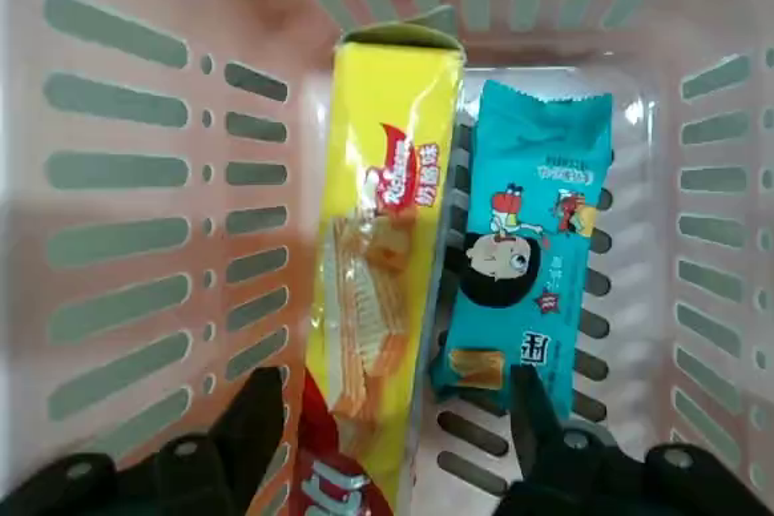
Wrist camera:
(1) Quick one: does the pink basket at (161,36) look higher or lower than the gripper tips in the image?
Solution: In the image, the pink basket at (161,36) appears higher than the gripper tips.
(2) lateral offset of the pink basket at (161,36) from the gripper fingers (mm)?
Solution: Around 62 millimetres left.
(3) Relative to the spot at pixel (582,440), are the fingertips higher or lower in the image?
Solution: The fingertips are higher in the image.
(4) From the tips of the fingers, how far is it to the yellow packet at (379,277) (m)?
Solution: 0.044 metres from the fingertips.
